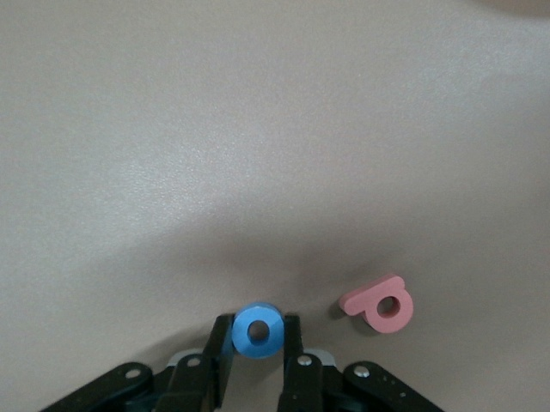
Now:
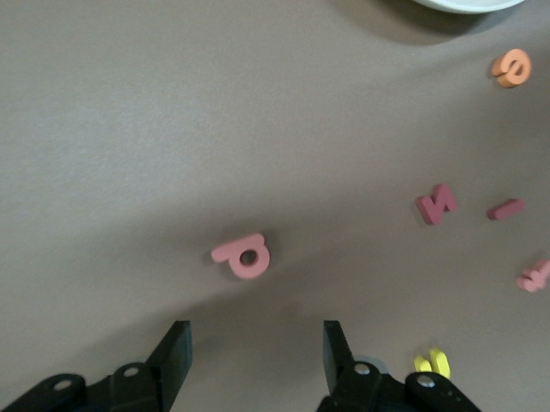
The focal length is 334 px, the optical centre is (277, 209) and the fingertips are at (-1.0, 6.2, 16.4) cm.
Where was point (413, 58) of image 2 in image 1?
out of view
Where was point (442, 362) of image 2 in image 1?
out of view
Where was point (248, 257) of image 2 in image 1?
[384, 305]
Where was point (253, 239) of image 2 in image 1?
[391, 282]
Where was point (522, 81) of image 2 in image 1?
out of view
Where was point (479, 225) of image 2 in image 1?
out of view
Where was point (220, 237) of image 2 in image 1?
[349, 282]
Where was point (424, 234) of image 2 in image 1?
out of view
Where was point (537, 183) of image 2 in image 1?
out of view
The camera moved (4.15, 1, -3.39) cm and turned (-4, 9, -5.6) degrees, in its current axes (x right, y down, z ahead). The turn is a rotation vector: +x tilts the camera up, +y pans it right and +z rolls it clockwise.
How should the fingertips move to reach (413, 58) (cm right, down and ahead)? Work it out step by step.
Match in image 1: out of view, so can't triangulate
Depth ≈ 23.4 cm
Right of the camera = (x - centre x) × depth / focal length = (413 - 277) × 23.4 / 334 = 9.5 cm
Down from the camera = (y - centre y) × depth / focal length = (58 - 209) × 23.4 / 334 = -10.6 cm
From the fingertips = (right, down, depth) - fingertips = (9.5, -10.6, 23.4) - (-1.0, 6.2, 16.4) = (10.5, -16.8, 7.0) cm
Between the fingers? no
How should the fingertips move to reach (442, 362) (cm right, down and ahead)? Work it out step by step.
Match in image 1: out of view, so can't triangulate
Depth ≈ 24.5 cm
Right of the camera ≈ 12.2 cm
Down from the camera ≈ 11.4 cm
From the fingertips = (right, down, depth) - fingertips = (12.2, 11.4, 24.5) - (-1.0, 6.2, 16.4) = (13.2, 5.2, 8.1) cm
Between the fingers? no
